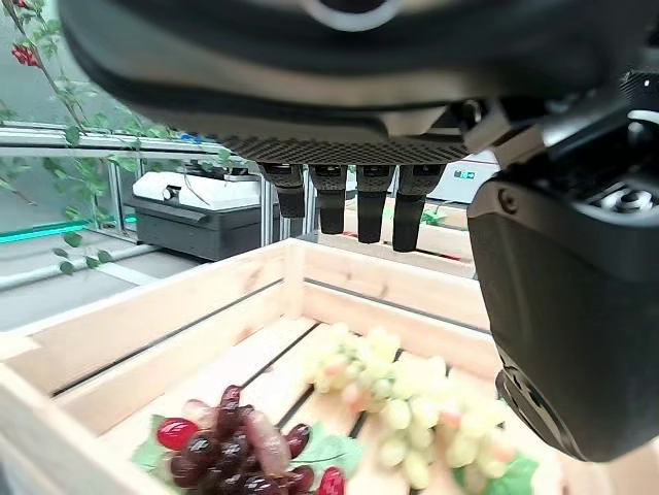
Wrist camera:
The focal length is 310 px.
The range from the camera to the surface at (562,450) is 3.4 inches.
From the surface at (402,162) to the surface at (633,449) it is 3.6 inches.
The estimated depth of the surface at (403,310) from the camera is 17.1 inches.
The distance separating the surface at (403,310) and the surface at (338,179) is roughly 12.5 inches.
